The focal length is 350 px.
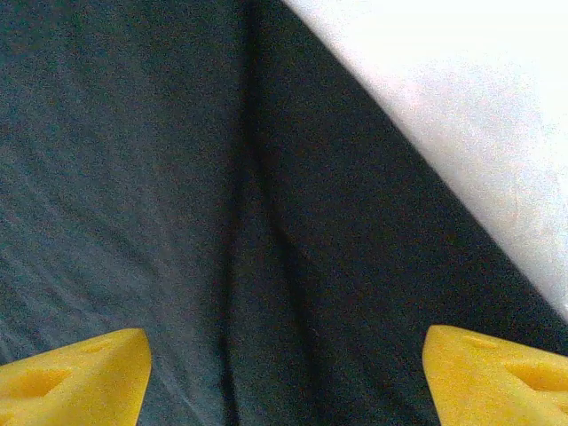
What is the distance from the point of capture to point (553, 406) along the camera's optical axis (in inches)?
2.23

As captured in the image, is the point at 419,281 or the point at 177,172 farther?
the point at 177,172

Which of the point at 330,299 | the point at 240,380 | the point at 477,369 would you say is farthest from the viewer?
the point at 240,380

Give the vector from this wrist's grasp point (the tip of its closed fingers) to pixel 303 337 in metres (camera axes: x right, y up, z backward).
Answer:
(0.007, -0.009, -0.032)

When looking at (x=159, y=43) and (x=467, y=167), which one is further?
(x=159, y=43)

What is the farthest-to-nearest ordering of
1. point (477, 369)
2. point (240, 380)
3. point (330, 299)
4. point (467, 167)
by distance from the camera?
point (240, 380), point (330, 299), point (467, 167), point (477, 369)

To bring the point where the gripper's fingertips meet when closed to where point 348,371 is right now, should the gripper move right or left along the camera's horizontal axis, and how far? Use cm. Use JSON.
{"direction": "right", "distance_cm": 2.2}

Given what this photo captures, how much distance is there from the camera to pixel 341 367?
0.121 meters

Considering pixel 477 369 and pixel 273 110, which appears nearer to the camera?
pixel 477 369

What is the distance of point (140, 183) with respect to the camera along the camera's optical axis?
0.147 m

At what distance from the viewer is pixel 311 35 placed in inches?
3.88

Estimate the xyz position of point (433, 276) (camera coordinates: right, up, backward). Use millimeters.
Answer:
(45, -18, -103)

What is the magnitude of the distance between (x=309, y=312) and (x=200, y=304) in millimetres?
48

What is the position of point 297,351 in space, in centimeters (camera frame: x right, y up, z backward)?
(0.7, -5.0, -12.7)

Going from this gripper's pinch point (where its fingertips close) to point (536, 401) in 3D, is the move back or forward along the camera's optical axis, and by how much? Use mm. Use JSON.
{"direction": "back", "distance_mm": 36}

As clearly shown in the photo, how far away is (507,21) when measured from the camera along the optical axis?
0.079 m

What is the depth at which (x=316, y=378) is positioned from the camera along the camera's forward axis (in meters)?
0.126

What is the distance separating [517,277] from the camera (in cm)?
9.4

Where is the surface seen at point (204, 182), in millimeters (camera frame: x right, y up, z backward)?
(-27, 12, -127)

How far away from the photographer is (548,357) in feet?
0.232

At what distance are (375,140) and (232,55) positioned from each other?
2.09 inches

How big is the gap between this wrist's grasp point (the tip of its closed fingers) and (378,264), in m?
0.039

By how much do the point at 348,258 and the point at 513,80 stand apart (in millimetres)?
65

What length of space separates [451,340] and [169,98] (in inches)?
4.56

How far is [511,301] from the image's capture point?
0.314 ft

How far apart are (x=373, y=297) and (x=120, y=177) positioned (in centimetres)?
11.7
